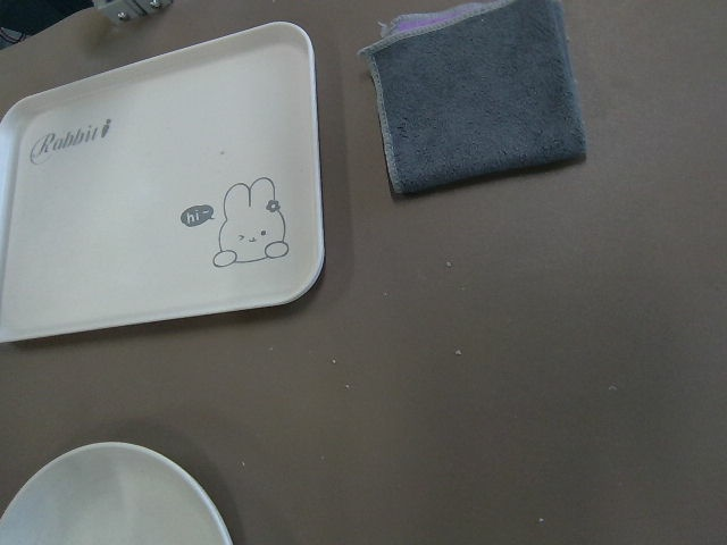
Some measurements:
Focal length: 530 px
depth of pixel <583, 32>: 34 centimetres
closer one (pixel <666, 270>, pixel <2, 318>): pixel <666, 270>
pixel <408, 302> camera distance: 33 centimetres
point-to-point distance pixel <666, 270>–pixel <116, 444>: 35 centimetres
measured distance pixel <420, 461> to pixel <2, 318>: 36 centimetres
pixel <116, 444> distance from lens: 34 centimetres
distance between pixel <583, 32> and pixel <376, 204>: 17 centimetres
